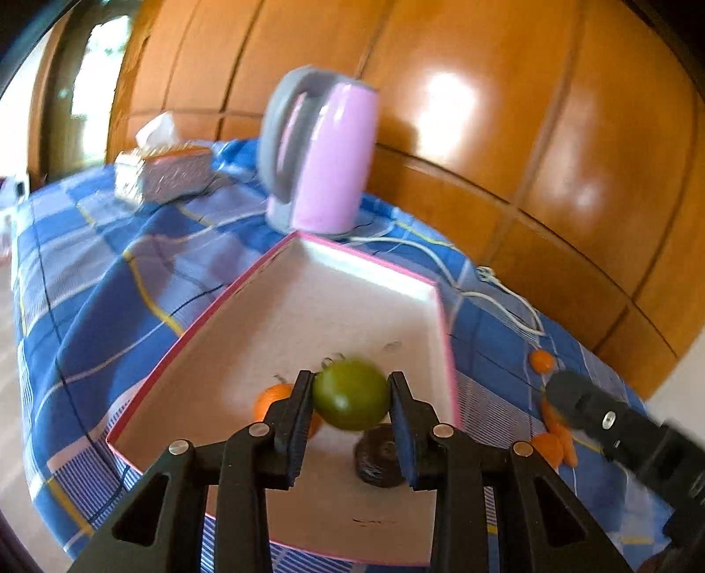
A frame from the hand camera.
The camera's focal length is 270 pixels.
The depth at the point at (358, 99) is 28 cm.
From the look of it, the green fruit near (351, 393) is 10 cm from the camera.
Of the point at (358, 430) and the point at (445, 461), the camera is closer to the point at (445, 461).
The segment joining the green fruit near (351, 393) and the pink tray near (247, 282) has a length of 17 cm.
Relative to the camera, the pink tray near (247, 282) sits at a depth of 23 cm.
The point at (445, 461) lies at a distance from the point at (300, 494) of about 10 cm.
Between the point at (555, 393) and the point at (570, 353), the one lying at greater depth is the point at (570, 353).
Of the point at (583, 339) and the point at (300, 494), the camera is farther from the point at (583, 339).
